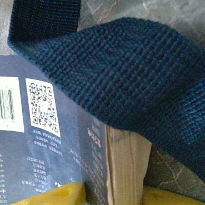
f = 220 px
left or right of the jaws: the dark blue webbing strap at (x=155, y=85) right
